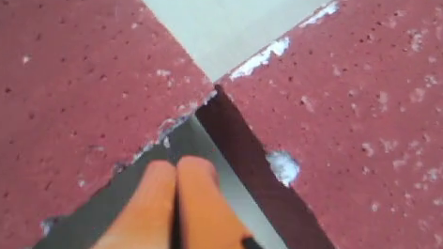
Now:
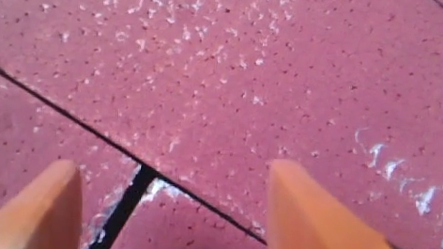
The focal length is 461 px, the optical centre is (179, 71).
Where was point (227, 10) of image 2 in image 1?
out of view
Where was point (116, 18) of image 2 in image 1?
[423, 204]
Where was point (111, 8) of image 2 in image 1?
[420, 193]
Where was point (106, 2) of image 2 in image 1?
[417, 185]
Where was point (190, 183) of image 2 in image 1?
out of view
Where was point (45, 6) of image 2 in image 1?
[365, 168]
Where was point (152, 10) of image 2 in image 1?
out of view
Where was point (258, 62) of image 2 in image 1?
out of view
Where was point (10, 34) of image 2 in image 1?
[330, 185]
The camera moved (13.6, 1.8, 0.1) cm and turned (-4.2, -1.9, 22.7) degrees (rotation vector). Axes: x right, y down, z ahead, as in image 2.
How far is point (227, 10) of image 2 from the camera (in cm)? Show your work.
In image 1: out of view, so can't triangulate
Estimated depth ≈ 18.5 cm
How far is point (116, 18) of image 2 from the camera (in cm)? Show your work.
In image 1: (423, 204)
Lens distortion: small
Corrected for the turn = (423, 204) rotated by (4.2, 1.9, -22.7) degrees = (466, 64)
Parallax in x = 466 − 116 = 350 px
Pixels from centre = 466 − 179 = 287 px
Depth = (focal length × move right − pixels from centre × move ahead) ÷ parallax = (461 × 13.6 − 287 × 0.1) ÷ 350 = (6269.6 − 28.7) ÷ 350 = 6240.9 ÷ 350 = 17.8 cm
